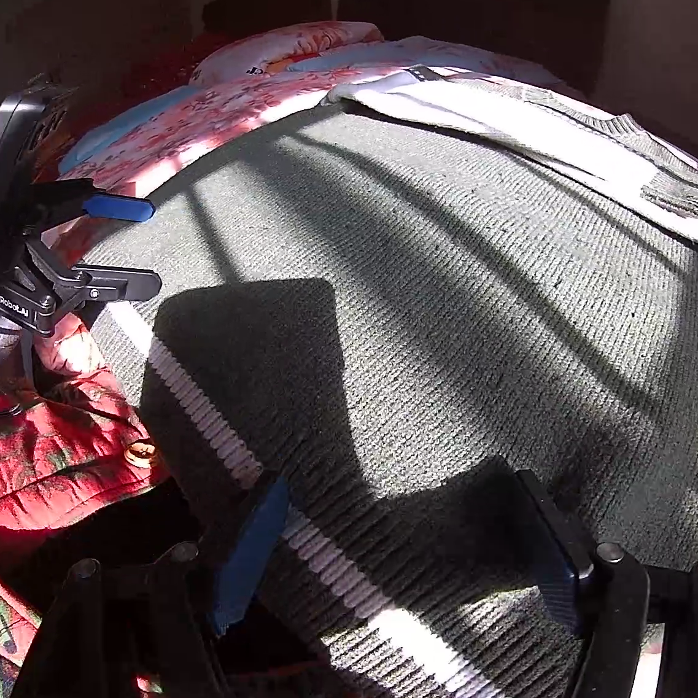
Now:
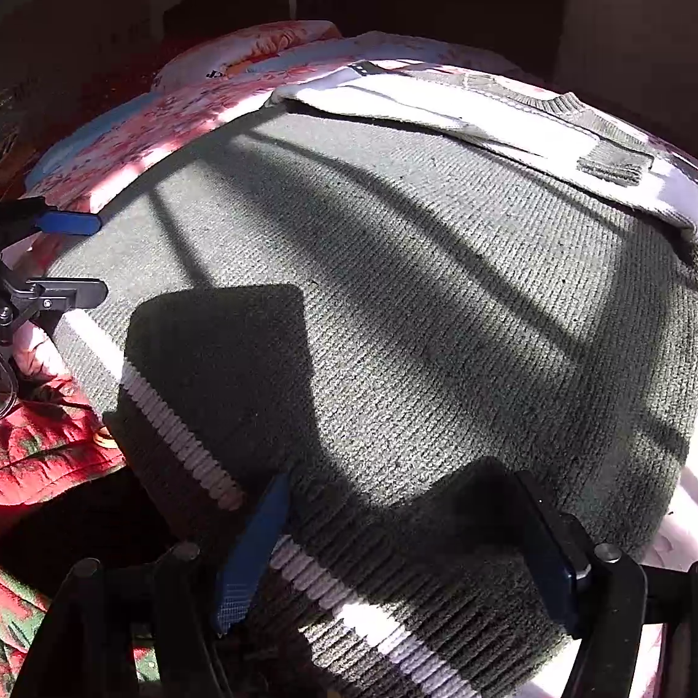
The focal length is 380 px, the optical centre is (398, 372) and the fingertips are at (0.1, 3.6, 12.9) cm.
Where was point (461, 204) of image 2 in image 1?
[534, 223]
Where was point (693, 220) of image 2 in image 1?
out of view
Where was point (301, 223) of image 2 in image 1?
[343, 227]
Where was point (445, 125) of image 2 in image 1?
[510, 140]
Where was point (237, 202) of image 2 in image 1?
[276, 204]
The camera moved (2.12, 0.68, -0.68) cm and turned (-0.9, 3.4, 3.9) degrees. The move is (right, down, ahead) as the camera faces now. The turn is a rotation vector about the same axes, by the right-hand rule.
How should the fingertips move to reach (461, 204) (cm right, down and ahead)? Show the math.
Match in image 1: (534, 223)
Lens distortion: too large to triangulate
Depth: about 19.9 cm
Right of the camera: about 3.6 cm
Down from the camera: about -9.6 cm
Offset = (right, down, depth) - fingertips = (3.6, -9.6, 19.9) - (0.1, 3.6, 12.9) = (3.5, -13.2, 7.0) cm
Between the fingers? no
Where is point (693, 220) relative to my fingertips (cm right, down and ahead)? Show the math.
Match in image 1: out of view, so can't triangulate
Depth: about 18.6 cm
Right of the camera: about 20.4 cm
Down from the camera: about -10.5 cm
Offset = (right, down, depth) - fingertips = (20.4, -10.5, 18.6) - (0.1, 3.6, 12.9) = (20.3, -14.1, 5.7) cm
Between the fingers? no
